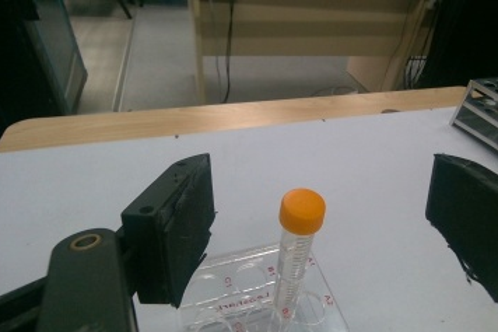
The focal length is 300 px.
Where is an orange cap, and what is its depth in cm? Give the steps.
Position in the image: (302, 202)
Endpoints: (302, 189), (302, 234)
Size in the image = 234 - 189 = 45 px
Actual size ≈ 2.1 cm
Distance from the camera = focal length · actual size / size in the image = 300 · 2.1 / 45 = 14.0 cm
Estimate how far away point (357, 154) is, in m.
0.380
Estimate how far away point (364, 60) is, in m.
2.117
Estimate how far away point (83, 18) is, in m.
2.637
